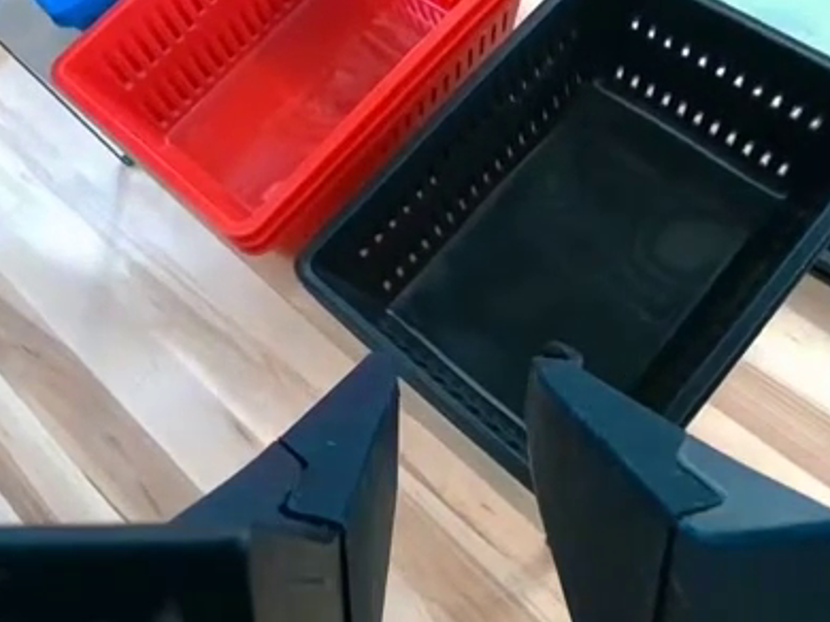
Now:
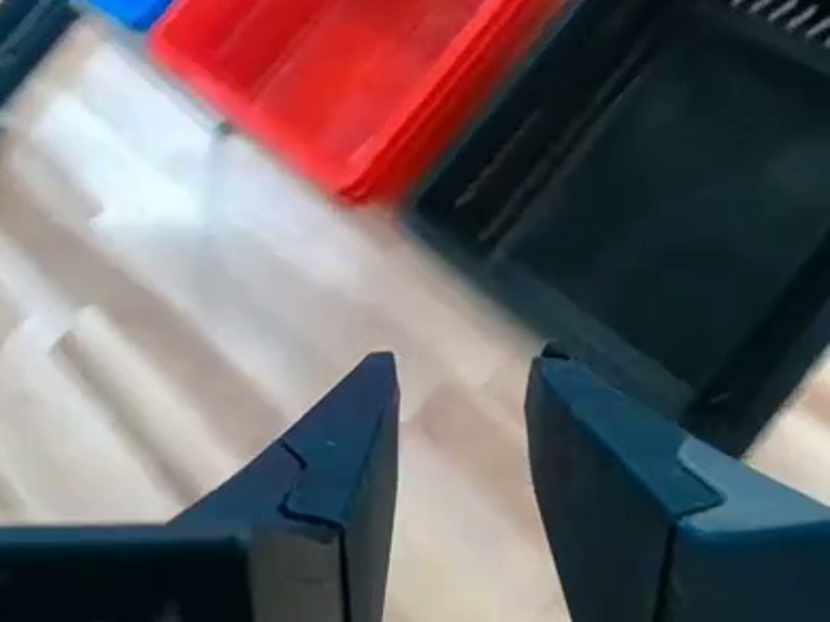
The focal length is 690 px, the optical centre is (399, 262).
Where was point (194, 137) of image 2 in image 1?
[97, 165]
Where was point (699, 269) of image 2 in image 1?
[586, 333]
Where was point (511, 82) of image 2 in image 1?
[417, 140]
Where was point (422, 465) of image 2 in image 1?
hidden
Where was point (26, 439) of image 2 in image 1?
out of view
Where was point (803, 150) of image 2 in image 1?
[684, 226]
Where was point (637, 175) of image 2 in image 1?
[533, 239]
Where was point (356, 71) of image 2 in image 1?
[268, 115]
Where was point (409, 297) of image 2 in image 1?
[308, 344]
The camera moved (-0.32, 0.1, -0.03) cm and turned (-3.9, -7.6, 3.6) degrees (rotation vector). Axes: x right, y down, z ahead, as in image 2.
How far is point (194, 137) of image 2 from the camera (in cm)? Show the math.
Match in image 1: (97, 165)
Lens distortion: small
With the camera's turn undone = (97, 165) rotated by (3.9, 7.6, -3.6) degrees = (191, 138)
Disparity in x = 191 - 194 = -3 px, too small to triangulate
Estimated depth ~ 52.6 cm
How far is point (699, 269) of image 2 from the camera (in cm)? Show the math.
Match in image 1: (586, 333)
Lens distortion: small
With the camera's turn undone = (586, 333) rotated by (3.9, 7.6, -3.6) degrees = (690, 273)
Disparity in x = 690 - 699 = -9 px, too small to triangulate
Estimated depth ~ 23.2 cm
